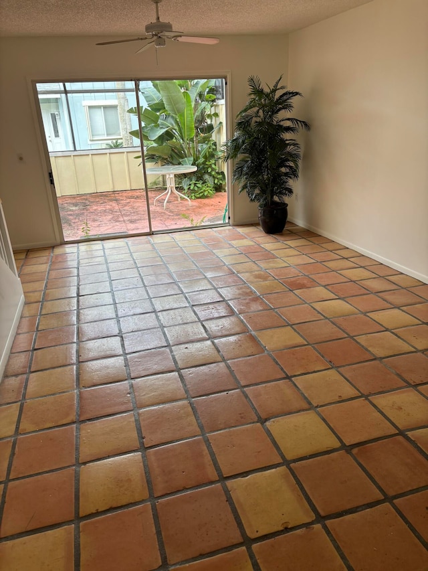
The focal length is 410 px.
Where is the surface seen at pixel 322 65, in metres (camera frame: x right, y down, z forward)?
(1.29, -2.62, 4.86)

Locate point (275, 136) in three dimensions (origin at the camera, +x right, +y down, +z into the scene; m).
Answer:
(0.76, -1.82, 4.99)

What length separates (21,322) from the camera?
3.39 metres

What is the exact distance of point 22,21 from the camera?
3.92m

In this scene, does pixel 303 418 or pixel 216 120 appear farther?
pixel 216 120

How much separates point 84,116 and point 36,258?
9.25 ft

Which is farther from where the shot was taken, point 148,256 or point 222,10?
point 148,256

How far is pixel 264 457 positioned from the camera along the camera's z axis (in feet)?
6.38

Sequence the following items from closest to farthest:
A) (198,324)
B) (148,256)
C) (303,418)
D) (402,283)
(303,418) < (198,324) < (402,283) < (148,256)

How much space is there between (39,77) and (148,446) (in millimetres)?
4653

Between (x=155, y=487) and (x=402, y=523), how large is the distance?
1.02m

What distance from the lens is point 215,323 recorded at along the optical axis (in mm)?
3232

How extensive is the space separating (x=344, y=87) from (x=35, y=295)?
3952 mm

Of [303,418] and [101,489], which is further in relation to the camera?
[303,418]

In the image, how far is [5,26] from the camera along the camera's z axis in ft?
13.5

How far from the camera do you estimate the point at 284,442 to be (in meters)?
2.03

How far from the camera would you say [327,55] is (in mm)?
4738

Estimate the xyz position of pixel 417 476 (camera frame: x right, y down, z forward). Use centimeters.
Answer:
(90, 84, 180)

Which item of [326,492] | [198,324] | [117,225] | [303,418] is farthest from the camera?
[117,225]

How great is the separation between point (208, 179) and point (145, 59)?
3.49 m

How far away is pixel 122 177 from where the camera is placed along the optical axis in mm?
7945

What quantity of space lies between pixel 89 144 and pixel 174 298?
4.64m

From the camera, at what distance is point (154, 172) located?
295 inches
